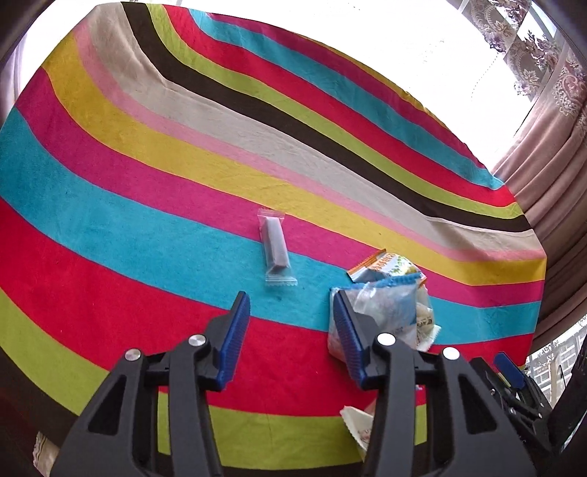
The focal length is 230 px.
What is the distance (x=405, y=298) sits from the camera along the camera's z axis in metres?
0.130

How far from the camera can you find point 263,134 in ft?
0.855

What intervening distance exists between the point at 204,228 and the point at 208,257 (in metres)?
0.027

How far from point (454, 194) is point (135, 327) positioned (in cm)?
56.2

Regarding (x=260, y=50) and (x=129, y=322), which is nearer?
(x=129, y=322)

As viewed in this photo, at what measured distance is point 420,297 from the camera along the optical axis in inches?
7.70

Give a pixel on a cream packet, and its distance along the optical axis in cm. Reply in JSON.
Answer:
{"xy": [361, 426], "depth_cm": 9.8}

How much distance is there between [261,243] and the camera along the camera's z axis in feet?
0.624

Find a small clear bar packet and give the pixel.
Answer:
[276,247]

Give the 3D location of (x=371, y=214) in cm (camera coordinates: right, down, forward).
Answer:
(10.4, -3.7, 28.5)

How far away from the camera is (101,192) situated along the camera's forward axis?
0.144m

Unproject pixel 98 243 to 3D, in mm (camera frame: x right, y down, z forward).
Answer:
(-150, 1, 126)

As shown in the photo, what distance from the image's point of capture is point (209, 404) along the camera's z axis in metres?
0.105

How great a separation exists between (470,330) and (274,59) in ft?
1.803

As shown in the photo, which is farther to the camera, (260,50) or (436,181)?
(436,181)

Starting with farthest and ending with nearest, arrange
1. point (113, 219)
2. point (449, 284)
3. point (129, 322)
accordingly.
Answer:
1. point (449, 284)
2. point (113, 219)
3. point (129, 322)

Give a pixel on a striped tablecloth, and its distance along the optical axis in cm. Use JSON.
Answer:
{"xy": [147, 206], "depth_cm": 16.2}

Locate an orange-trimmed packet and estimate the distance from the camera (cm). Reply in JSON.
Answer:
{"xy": [389, 265], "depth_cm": 19.7}

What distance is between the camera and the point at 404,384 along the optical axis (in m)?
0.052

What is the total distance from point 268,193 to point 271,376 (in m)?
0.168

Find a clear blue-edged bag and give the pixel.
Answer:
(385, 312)

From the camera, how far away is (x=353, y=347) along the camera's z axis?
76 millimetres
